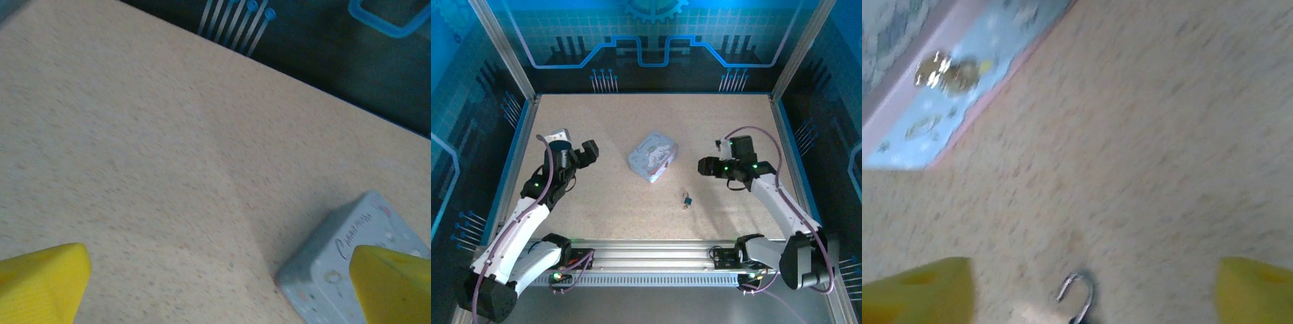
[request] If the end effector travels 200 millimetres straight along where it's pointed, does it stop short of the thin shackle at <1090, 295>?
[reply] nope
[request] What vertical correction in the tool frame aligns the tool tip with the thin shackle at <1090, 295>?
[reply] 112 millimetres down
